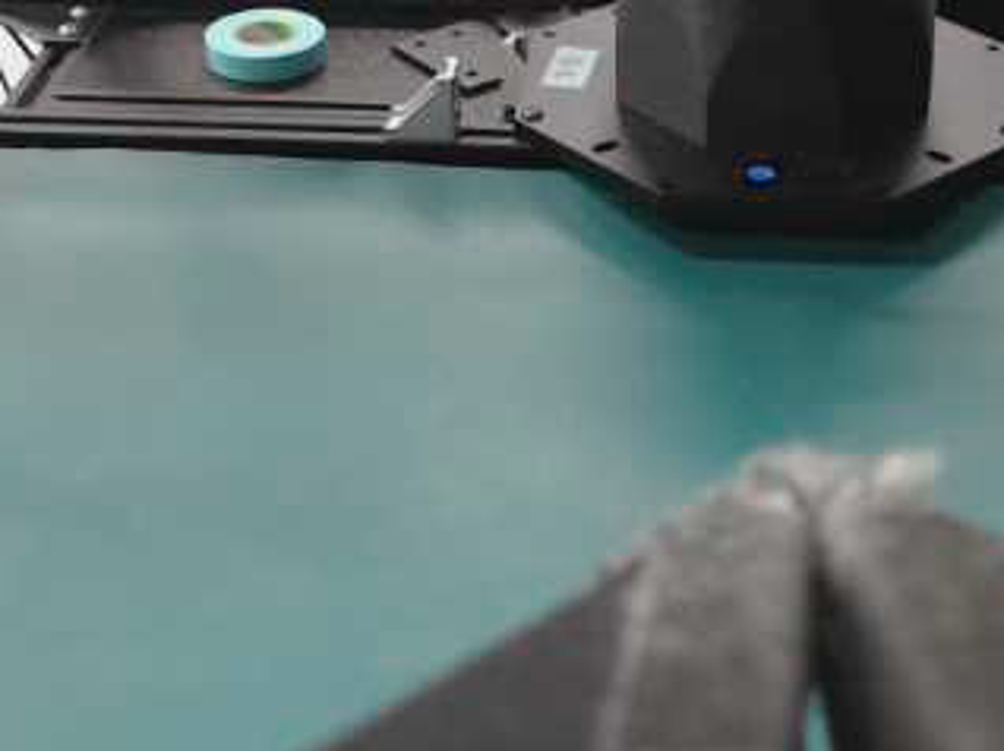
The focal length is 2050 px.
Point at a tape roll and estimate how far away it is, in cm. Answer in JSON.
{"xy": [269, 45], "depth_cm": 83.7}
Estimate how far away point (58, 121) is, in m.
0.798
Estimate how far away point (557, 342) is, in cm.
68.7
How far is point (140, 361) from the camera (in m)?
0.671
